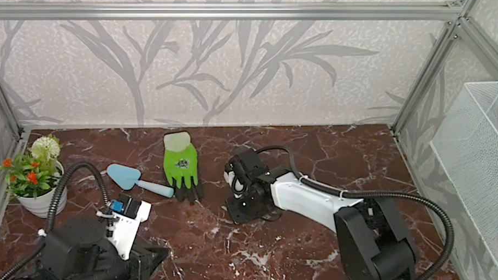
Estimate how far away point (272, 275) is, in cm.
93.3
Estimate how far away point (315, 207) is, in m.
0.65
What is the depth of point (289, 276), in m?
0.93
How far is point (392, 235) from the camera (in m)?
0.58
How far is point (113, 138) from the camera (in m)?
1.21
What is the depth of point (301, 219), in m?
1.04
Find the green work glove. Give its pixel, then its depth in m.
(181, 158), 1.146 m
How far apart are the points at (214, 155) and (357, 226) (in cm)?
63.3
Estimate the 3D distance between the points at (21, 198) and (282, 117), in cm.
78.4
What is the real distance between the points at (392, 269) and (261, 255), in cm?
41.8
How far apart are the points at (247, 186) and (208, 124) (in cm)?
50.2
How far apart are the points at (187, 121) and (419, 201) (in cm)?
80.4
